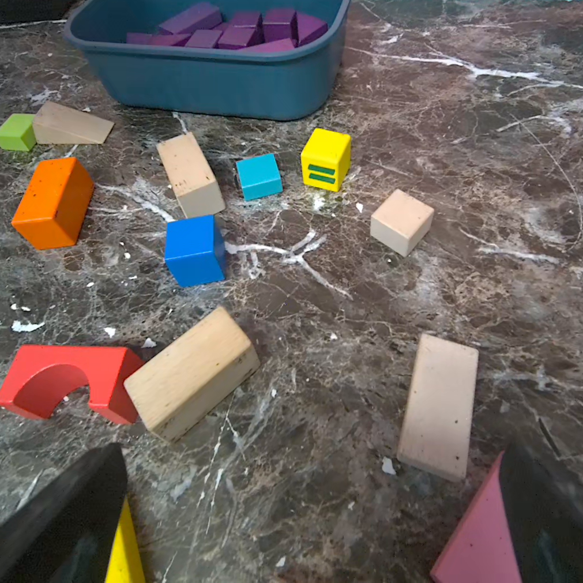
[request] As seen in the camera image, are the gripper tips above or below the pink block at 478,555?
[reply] Above.
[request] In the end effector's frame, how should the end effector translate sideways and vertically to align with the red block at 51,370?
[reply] Left by 133 mm, then down by 55 mm.
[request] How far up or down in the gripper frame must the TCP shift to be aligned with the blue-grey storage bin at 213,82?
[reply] Up by 59 mm.
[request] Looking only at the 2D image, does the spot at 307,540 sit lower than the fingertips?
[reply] Yes.
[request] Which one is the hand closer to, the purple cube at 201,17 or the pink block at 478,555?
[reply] The pink block.
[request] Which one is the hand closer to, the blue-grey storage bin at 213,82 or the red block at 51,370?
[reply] The red block.
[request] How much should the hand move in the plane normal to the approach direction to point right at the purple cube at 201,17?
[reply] Left by 112 mm, then up by 108 mm.
